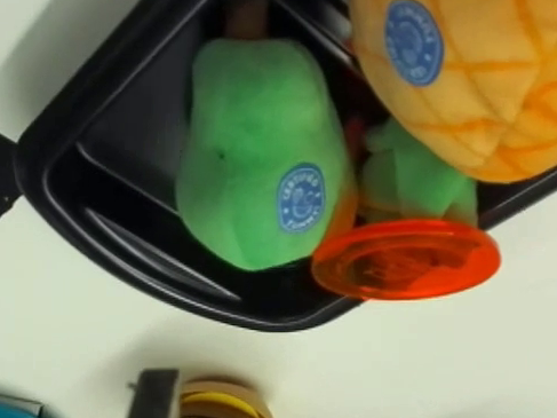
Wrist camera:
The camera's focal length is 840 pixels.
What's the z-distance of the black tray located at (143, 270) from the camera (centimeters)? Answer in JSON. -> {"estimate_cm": 36.1}
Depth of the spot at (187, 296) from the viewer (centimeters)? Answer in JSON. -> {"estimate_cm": 37.1}
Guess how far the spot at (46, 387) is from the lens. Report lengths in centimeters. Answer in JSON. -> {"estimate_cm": 47.8}
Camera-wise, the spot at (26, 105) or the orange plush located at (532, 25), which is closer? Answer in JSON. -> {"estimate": "orange plush located at (532, 25)"}
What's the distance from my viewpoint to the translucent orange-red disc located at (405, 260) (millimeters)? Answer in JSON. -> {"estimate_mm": 304}
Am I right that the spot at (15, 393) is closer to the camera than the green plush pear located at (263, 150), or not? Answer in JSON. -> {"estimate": false}
